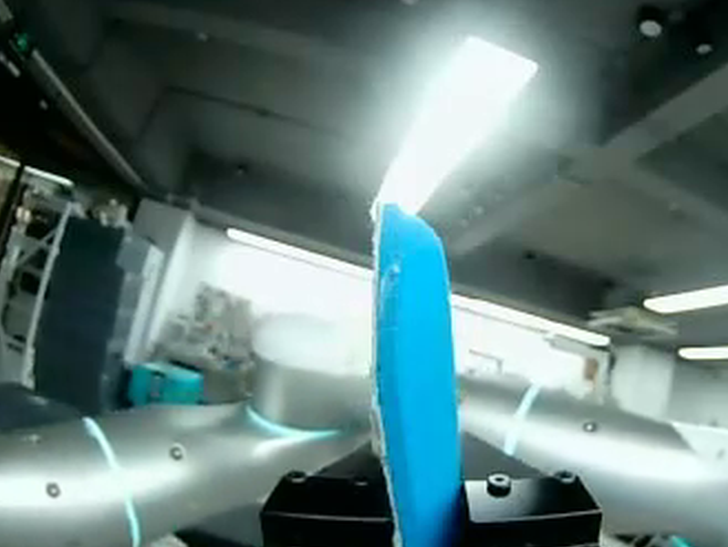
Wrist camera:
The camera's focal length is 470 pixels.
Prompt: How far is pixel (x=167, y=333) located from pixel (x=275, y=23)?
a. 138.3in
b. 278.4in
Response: a

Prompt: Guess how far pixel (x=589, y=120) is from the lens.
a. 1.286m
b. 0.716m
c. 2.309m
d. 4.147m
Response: c

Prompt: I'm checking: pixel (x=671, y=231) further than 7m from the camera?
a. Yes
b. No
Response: b

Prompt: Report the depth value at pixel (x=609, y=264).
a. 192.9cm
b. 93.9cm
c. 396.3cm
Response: c

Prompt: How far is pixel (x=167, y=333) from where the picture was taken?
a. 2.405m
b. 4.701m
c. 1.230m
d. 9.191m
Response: b

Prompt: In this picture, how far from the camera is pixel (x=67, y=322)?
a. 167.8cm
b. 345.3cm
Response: a

